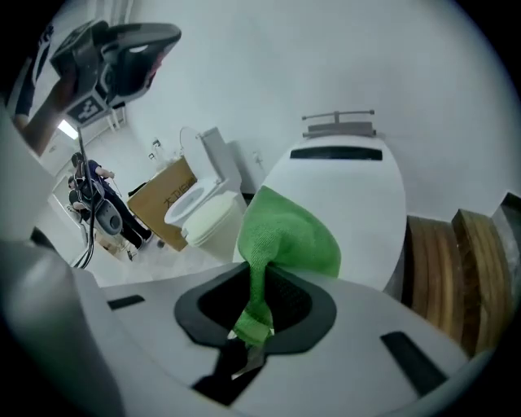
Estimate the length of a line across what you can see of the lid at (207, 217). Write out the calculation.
True size ≈ 31.1 cm
Endpoints: (186, 239), (233, 192)
Size in the image = sqrt((233 - 186)^2 + (239 - 192)^2) = 66 px
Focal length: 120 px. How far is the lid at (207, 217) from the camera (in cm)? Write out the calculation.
Depth = focal length * true size / size in the image = 120 * 31.1 / 66 = 56.5 cm
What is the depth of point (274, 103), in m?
0.493
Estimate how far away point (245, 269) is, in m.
0.091
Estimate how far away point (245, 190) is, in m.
1.155
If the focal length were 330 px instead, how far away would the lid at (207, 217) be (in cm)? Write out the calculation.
Depth = focal length * true size / size in the image = 330 * 31.1 / 66 = 155.5 cm
